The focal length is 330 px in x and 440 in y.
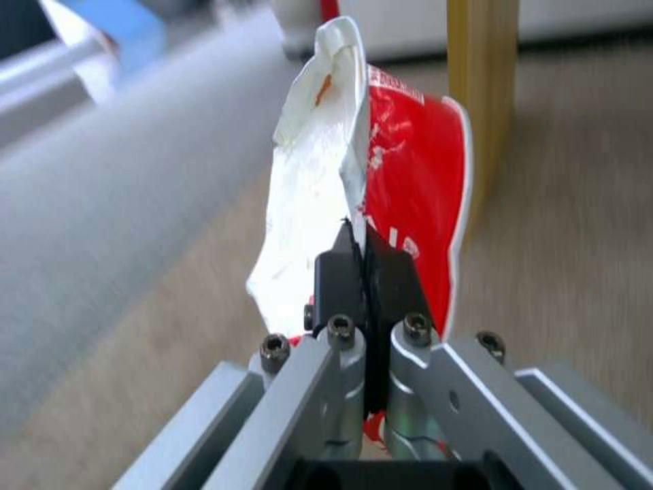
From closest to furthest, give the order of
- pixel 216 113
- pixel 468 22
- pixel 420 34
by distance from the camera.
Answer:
pixel 468 22 → pixel 420 34 → pixel 216 113

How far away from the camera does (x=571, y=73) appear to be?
2.515 ft

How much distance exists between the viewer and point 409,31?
1055mm

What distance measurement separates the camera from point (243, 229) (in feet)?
2.36

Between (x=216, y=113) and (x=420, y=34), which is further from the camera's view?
(x=216, y=113)

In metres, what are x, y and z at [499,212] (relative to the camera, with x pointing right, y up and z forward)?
(0.280, 0.038, 0.538)

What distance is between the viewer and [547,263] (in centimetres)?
45.0

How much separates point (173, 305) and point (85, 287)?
29.4 centimetres

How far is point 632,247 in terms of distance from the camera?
42.9 cm

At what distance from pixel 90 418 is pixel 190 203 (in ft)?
1.54

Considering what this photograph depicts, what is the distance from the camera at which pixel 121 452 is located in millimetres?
446

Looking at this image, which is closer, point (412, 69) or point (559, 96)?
point (559, 96)

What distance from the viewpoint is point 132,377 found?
52.7 centimetres

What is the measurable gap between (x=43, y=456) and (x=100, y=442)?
9.2cm

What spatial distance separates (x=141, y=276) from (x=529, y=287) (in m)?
0.72

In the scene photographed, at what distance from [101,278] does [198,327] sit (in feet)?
1.17

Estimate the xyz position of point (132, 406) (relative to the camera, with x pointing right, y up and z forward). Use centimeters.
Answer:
(-29.0, -18.2, 49.1)

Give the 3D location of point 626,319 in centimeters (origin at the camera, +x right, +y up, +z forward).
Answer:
(33.8, -6.4, 37.3)

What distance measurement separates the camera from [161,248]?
0.76 metres

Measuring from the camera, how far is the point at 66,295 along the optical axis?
29.49 inches

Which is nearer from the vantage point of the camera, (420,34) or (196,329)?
(196,329)

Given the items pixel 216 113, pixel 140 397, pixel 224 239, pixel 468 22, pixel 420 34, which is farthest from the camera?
pixel 216 113

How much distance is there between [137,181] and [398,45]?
0.93 metres
